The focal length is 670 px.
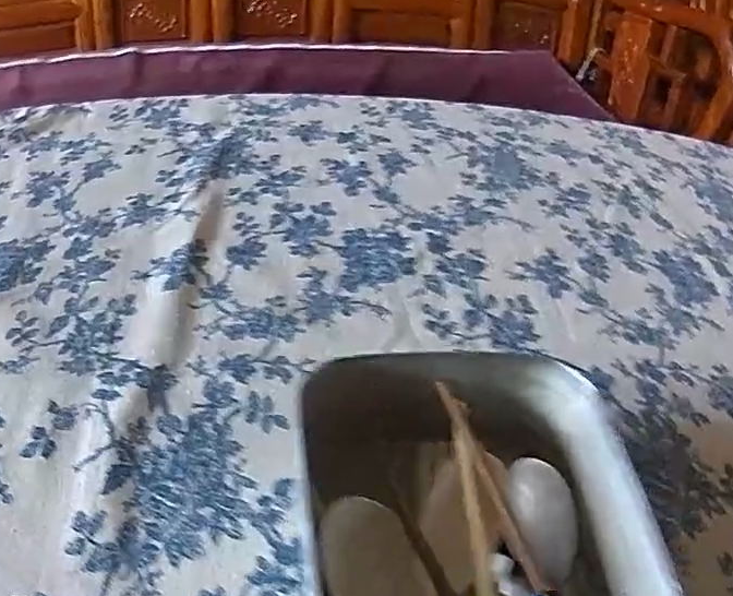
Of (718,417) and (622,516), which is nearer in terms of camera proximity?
(622,516)

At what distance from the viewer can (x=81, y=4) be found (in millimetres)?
1091

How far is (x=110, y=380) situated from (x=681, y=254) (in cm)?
40.6

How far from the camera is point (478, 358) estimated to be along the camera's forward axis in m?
0.268

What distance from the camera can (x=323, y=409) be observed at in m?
0.255

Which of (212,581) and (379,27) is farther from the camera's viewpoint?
(379,27)

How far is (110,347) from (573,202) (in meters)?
0.360

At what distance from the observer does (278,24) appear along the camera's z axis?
1167mm

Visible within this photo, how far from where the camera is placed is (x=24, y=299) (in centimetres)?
35.1

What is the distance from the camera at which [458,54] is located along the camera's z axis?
1.161 meters

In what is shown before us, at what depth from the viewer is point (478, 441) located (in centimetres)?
28.6

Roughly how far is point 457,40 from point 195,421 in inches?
43.63

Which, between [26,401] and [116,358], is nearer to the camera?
[26,401]

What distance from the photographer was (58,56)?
109.5 cm

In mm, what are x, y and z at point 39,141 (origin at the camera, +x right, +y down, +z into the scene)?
(-276, -147, 526)

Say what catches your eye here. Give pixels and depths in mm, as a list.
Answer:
- grey metal tray [623, 467]: 230 mm

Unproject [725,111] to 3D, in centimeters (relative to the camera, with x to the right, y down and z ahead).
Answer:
(46.6, -25.9, 76.2)

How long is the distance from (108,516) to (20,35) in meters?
1.174
